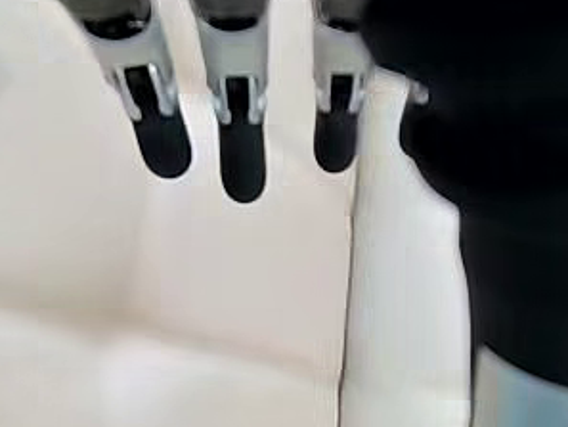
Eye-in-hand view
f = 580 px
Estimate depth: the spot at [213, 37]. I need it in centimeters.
approximately 15.3 centimeters
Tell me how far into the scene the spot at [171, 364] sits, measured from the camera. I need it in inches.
approximately 15.4 inches
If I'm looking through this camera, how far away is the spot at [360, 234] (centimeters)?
approximately 63.7 centimeters
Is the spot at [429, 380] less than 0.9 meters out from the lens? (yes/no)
yes
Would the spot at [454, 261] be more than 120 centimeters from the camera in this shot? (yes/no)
no
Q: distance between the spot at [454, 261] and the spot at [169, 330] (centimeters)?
approximately 33.7 centimeters
